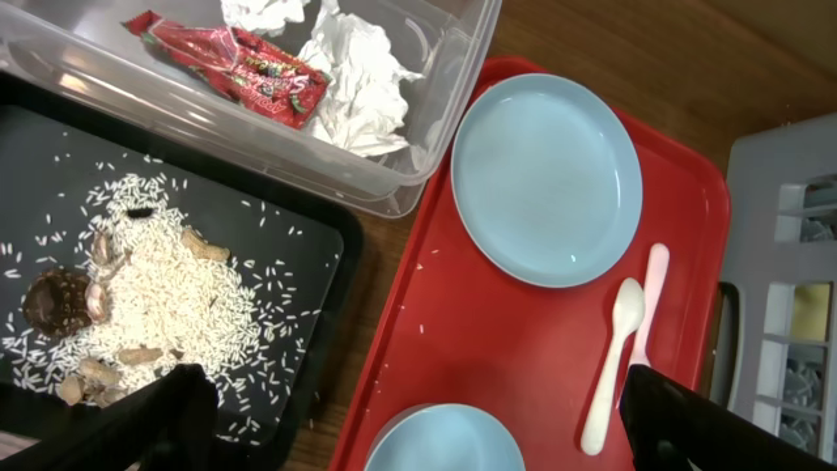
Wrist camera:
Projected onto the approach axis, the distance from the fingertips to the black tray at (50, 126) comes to 213 millimetres.
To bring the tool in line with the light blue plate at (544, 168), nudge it right.
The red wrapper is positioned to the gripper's left.
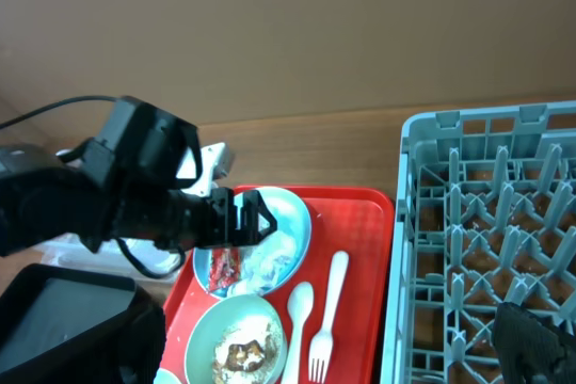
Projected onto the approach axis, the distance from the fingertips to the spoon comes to 265 millimetres.
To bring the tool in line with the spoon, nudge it left.
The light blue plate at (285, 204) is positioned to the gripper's left.
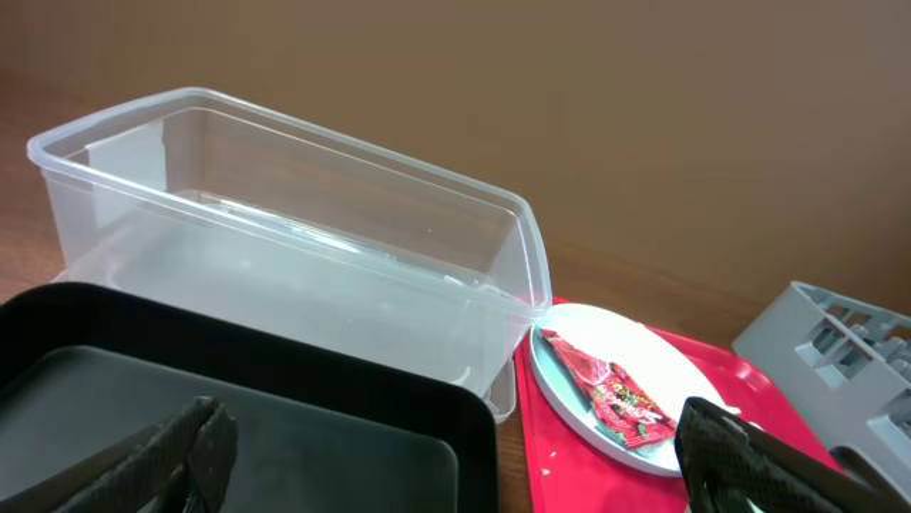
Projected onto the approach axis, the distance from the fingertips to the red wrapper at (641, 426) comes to 172 millimetres.
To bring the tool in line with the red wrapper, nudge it right.
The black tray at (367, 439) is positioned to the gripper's left.
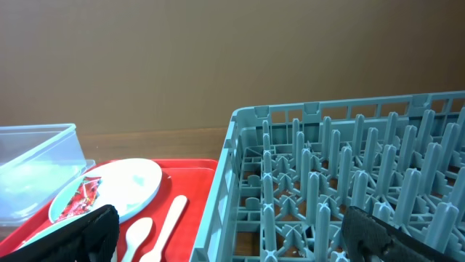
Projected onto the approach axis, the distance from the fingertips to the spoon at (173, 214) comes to 200 millimetres.
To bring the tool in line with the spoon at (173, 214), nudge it left.
